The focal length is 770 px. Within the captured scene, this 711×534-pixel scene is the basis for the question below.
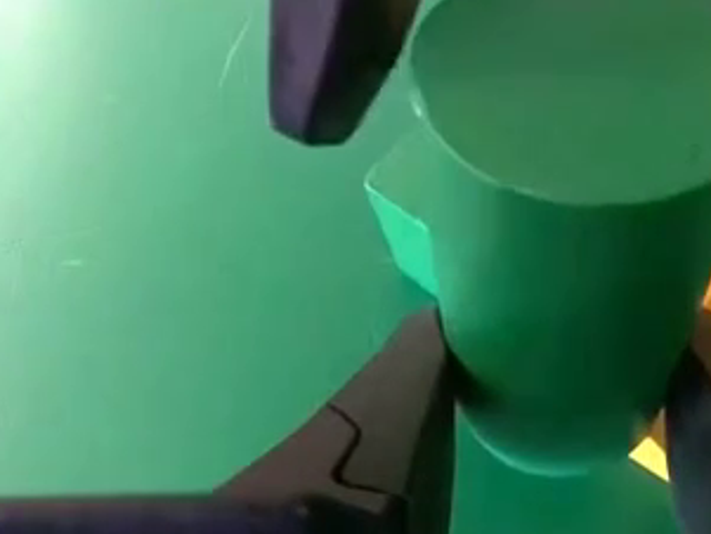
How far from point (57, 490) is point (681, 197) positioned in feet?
0.437

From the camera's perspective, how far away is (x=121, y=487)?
0.148 metres

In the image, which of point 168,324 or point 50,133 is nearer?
point 168,324

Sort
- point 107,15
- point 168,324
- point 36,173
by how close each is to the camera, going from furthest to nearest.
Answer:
point 107,15 → point 36,173 → point 168,324

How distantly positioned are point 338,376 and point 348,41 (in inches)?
3.48

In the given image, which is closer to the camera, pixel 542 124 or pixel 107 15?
pixel 542 124

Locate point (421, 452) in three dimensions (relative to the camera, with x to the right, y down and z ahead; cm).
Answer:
(0.6, 1.7, 7.3)

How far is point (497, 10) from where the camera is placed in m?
0.062

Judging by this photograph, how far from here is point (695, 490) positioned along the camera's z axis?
0.082m

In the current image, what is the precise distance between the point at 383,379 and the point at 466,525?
0.057m

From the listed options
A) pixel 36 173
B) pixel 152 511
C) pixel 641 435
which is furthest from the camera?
pixel 36 173

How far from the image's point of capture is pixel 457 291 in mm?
74

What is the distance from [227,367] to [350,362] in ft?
0.079

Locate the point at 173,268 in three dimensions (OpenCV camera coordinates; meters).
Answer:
(-0.037, 0.000, 0.167)

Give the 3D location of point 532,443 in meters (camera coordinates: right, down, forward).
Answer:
(0.022, 0.022, 0.093)

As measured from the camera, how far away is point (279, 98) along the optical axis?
0.069 meters

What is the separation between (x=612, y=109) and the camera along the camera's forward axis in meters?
0.054

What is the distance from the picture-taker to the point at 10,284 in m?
0.176

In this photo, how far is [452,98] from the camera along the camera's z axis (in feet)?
0.189

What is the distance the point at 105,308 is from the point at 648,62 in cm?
13.5

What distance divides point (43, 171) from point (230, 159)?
45mm

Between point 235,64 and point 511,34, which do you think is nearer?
point 511,34

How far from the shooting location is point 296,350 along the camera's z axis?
151mm
